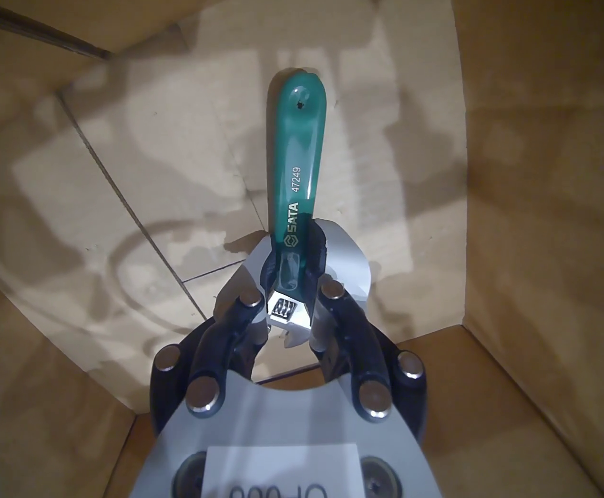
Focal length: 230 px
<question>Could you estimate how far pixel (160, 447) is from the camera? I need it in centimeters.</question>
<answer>Somewhere near 6.8 cm.</answer>
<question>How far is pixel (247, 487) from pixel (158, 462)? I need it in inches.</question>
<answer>Looks like 1.1 in.</answer>
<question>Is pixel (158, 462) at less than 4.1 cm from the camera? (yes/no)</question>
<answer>no</answer>
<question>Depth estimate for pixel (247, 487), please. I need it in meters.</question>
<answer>Somewhere near 0.063 m.</answer>
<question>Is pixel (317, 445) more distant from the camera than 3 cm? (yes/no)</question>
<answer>yes</answer>
